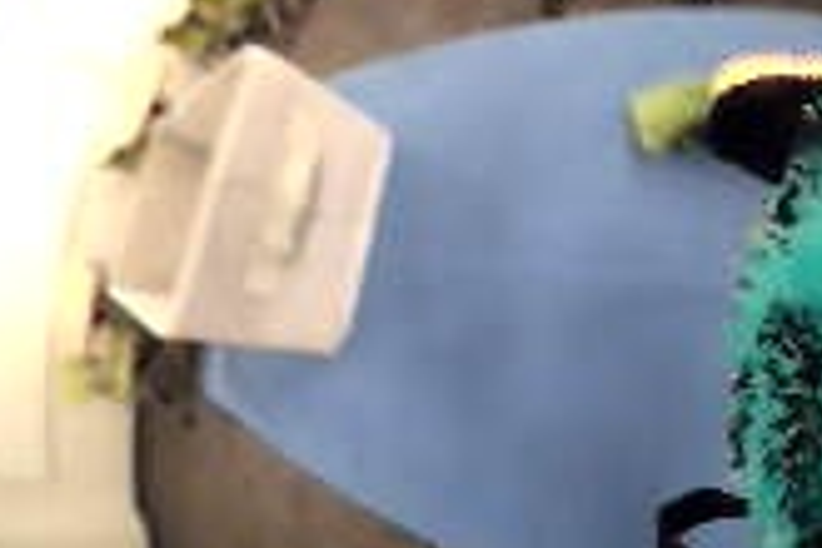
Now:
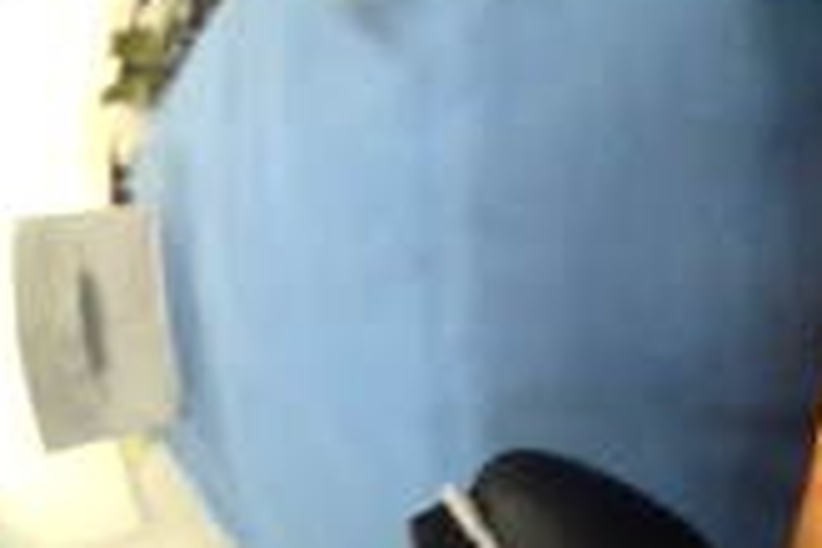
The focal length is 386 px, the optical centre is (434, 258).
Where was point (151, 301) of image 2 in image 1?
[374, 219]
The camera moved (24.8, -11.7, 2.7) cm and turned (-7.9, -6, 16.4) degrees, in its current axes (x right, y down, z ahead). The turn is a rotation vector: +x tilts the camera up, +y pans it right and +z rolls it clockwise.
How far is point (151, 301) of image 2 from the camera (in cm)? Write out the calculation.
Match in image 1: (374, 219)
Lens distortion: too large to triangulate
Estimated depth: about 33.0 cm
